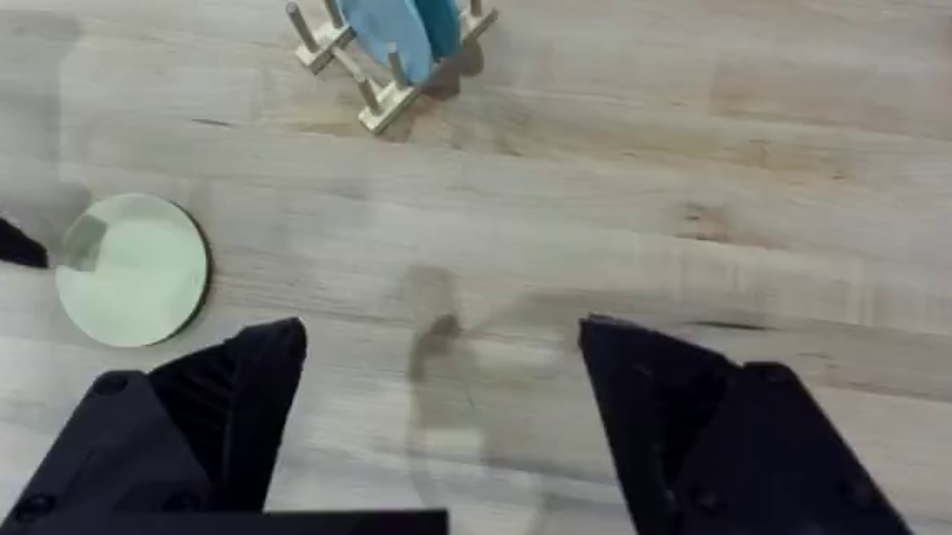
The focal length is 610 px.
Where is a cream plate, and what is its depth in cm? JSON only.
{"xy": [133, 270], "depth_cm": 45.6}
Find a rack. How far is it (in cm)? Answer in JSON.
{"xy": [392, 103], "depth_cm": 43.7}
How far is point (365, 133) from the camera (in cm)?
45.2
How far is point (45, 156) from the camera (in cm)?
46.7
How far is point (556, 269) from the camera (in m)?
0.436
